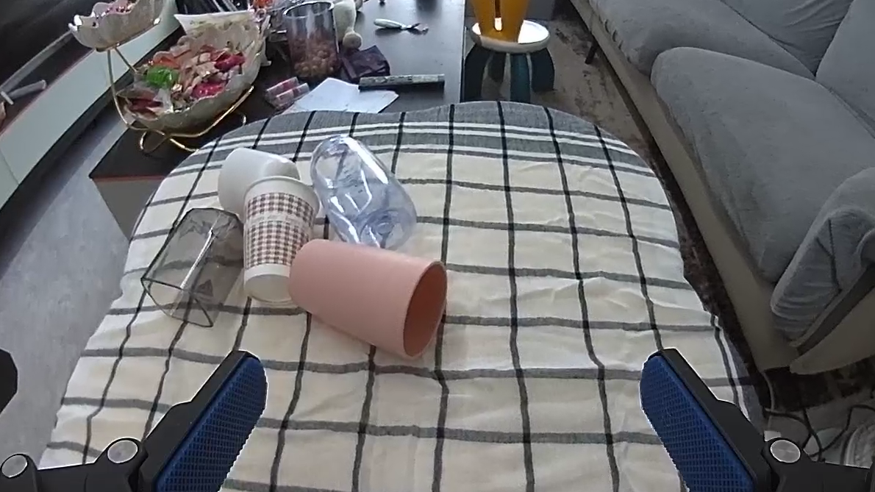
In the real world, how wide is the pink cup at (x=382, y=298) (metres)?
0.065 m

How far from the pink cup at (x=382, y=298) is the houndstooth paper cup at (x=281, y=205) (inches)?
5.3 in

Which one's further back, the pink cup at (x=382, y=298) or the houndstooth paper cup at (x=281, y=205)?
The houndstooth paper cup

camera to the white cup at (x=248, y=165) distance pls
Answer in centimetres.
39.2 cm

